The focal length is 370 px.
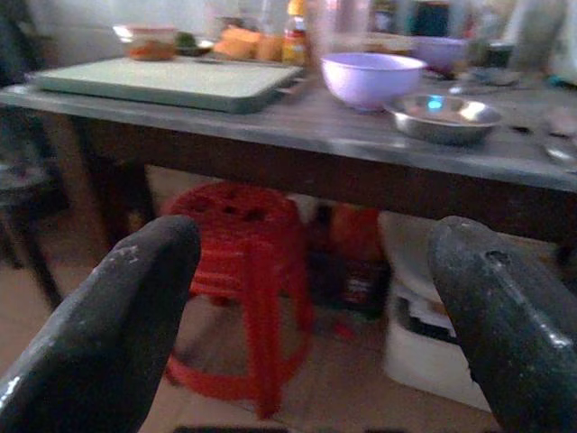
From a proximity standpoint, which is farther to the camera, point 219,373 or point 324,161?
point 219,373

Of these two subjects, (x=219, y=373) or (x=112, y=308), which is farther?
(x=219, y=373)

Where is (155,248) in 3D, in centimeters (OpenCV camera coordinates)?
(-2.7, 0.7, 7.4)

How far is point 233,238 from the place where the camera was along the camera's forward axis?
0.634 m

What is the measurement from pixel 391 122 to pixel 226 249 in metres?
0.332

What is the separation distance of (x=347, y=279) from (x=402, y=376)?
281 mm

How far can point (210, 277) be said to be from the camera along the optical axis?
62.7 centimetres

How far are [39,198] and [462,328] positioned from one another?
1.034 metres

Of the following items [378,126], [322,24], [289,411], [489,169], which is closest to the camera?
[489,169]

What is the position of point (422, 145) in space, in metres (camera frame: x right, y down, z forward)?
(0.146, -0.078, 0.405)

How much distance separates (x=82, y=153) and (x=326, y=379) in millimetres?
746

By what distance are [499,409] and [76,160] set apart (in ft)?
2.151

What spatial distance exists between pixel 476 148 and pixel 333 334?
2.453ft

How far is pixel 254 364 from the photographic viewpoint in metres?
0.764

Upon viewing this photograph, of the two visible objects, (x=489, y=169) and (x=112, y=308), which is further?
(x=489, y=169)

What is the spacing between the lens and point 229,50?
754 millimetres

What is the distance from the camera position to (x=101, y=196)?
2.079 feet

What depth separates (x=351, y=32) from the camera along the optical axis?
25.97 inches

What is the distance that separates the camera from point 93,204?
2.076 feet

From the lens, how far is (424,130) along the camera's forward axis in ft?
1.312

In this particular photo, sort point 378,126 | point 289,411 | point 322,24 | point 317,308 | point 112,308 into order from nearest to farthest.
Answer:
1. point 112,308
2. point 378,126
3. point 322,24
4. point 289,411
5. point 317,308

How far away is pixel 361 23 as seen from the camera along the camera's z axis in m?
0.662

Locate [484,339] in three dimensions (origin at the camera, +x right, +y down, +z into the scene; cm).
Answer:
(3.9, 2.5, 7.4)
